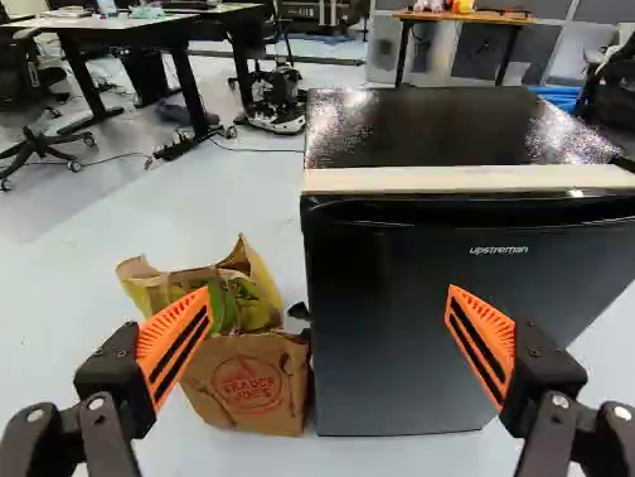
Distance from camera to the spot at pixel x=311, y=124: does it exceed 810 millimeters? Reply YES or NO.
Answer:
NO.
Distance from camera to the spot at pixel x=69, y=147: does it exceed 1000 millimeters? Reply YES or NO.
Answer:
YES.
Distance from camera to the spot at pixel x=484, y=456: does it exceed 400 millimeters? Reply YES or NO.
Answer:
YES.
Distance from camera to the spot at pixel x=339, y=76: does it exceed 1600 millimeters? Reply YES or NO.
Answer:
YES.
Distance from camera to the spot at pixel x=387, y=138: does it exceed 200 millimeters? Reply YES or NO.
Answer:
YES.
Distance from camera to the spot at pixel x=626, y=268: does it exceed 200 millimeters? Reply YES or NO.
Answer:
YES.
